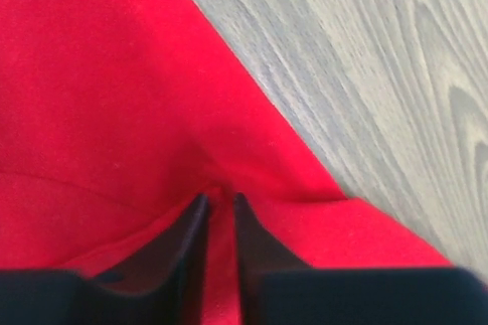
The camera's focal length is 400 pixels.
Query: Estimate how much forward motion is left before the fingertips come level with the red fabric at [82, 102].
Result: Roughly 1.6 centimetres
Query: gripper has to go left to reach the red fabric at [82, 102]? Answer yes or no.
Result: Yes
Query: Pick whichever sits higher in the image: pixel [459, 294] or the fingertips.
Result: The fingertips
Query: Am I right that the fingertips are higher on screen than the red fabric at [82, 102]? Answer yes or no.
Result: No
